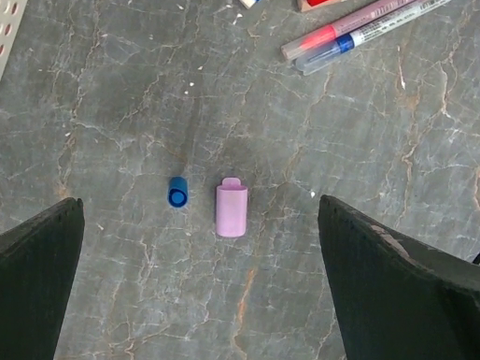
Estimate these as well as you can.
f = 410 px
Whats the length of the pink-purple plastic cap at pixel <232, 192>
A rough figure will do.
Best guess, 5 centimetres.
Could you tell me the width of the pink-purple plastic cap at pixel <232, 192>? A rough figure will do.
Approximately 2 centimetres.
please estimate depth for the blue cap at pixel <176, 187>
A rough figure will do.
30 centimetres.
